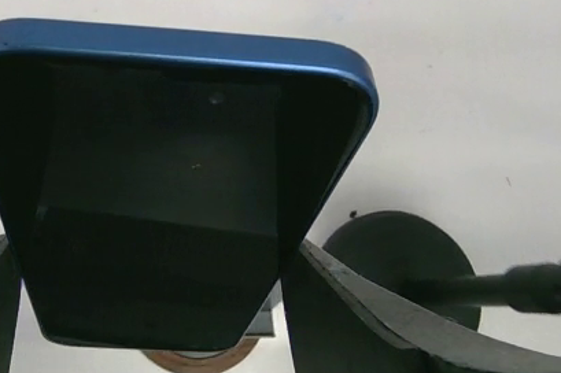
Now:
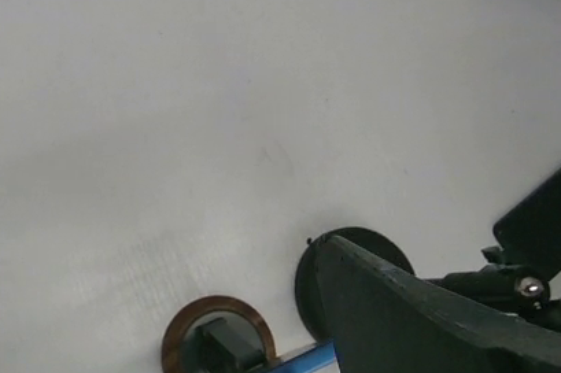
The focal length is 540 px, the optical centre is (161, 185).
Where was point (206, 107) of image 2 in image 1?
[280, 28]
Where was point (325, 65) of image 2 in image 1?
[443, 28]
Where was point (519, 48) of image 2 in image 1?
out of view
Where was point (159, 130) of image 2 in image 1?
hidden
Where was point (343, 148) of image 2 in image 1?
[434, 126]
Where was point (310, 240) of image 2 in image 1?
[355, 214]
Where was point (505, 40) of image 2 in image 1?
out of view
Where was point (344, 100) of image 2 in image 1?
[454, 74]
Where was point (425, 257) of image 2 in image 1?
hidden
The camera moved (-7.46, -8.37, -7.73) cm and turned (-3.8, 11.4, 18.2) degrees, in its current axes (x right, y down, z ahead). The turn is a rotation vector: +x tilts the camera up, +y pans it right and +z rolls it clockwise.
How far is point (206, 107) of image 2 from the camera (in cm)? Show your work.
Same point in image 1: (280, 28)
Lens distortion: small
Without the rotation = (280, 28) rotated by (3.8, -11.4, -18.2) degrees = (113, -21)
Disparity in y = -21 − 107 = -128 px
Pixels from centre = -21 − 185 = -206 px
Depth = (focal length × move down − pixels from centre × move ahead) ÷ disparity = (540 × (-8.37) − (-206) × (-7.73)) ÷ (-128) = (-4519.8 − 1592.38) ÷ (-128) = -6112.18 ÷ (-128) = 47.8 cm
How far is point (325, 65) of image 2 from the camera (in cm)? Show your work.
Same point in image 1: (443, 28)
Lens distortion: small
Without the rotation = (443, 28) rotated by (3.8, -11.4, -18.2) degrees = (261, -60)
Disparity in y = -60 − 65 = -125 px
Pixels from centre = -60 − 185 = -245 px
Depth = (focal length × move down − pixels from centre × move ahead) ÷ disparity = (540 × (-8.37) − (-245) × (-7.73)) ÷ (-125) = (-4519.8 − 1893.85) ÷ (-125) = -6413.65 ÷ (-125) = 51.3 cm
